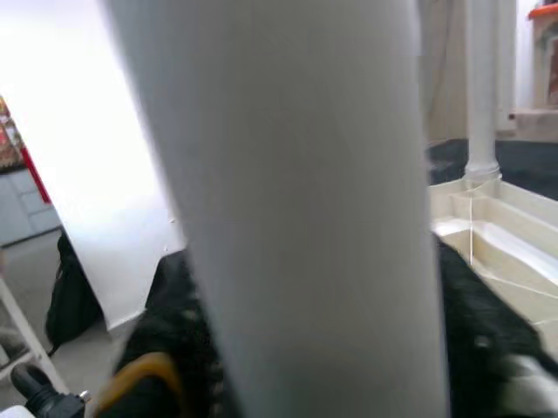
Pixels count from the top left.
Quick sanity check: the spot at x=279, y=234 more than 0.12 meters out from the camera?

no

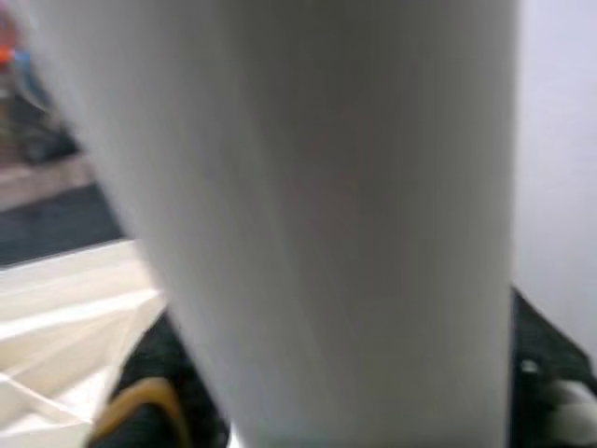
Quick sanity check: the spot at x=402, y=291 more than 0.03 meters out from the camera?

yes

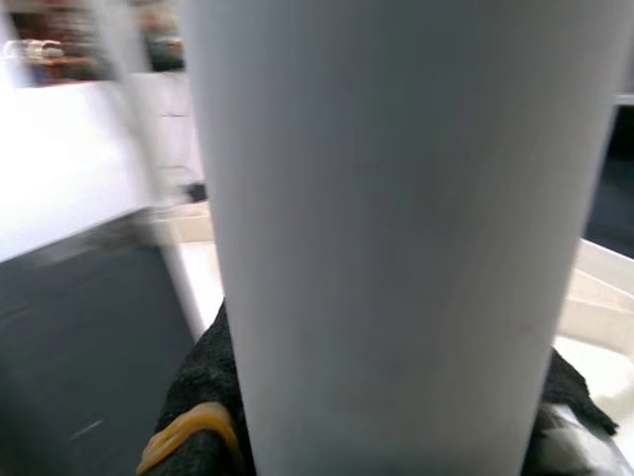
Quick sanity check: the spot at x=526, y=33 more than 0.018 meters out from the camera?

yes

